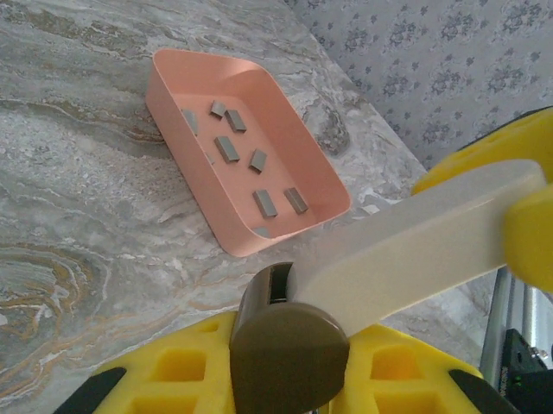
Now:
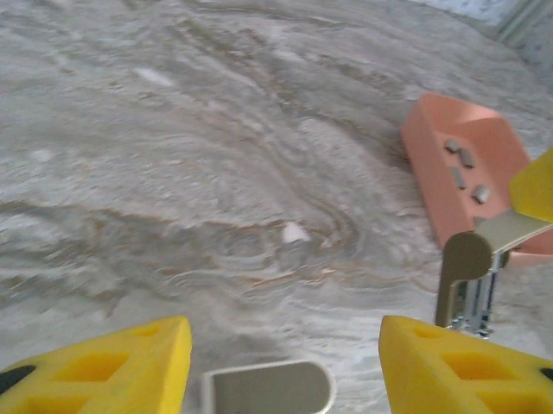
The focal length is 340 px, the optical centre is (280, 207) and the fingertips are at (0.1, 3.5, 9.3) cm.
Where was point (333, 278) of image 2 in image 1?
[62, 364]
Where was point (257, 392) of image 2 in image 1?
out of view
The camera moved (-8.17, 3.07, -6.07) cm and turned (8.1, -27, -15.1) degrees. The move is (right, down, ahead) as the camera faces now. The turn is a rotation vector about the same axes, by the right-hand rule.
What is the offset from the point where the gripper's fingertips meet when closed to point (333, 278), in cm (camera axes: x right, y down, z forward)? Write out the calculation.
Same point in image 1: (62, 364)
Lens distortion: small
Corrected for the turn = (62, 364) rotated by (-8.1, 27, 15.1) degrees = (205, 354)
Disparity in x = 205 - 333 = -128 px
Pixels from centre = 205 - 280 = -75 px
Depth = (focal length * move right - pixels from centre * move ahead) / disparity = (340 * (-8.17) - (-75) * (-6.07)) / (-128) = (-2777.8 - 455.25) / (-128) = -3233.05 / (-128) = 25.3 cm
Right of the camera = (x - centre x) * depth / focal length = (333 - 280) * 25.3 / 340 = 3.9 cm
Down from the camera = (y - centre y) * depth / focal length = (278 - 207) * 25.3 / 340 = 5.3 cm
From the fingertips = (right, down, depth) - fingertips = (3.9, 5.3, 25.3) - (0.1, 3.5, 9.3) = (3.8, 1.8, 16.0) cm
Would the fingertips close on that exact spot? no
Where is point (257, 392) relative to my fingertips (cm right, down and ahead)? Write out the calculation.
Same point in image 1: out of view, so can't triangulate
Depth ≈ 16.3 cm
Right of the camera = (x - centre x) * depth / focal length = (257 - 280) * 16.3 / 340 = -1.1 cm
Down from the camera = (y - centre y) * depth / focal length = (392 - 207) * 16.3 / 340 = 8.9 cm
From the fingertips = (right, down, depth) - fingertips = (-1.1, 8.9, 16.3) - (0.1, 3.5, 9.3) = (-1.2, 5.4, 7.0) cm
Would the fingertips close on that exact spot? no
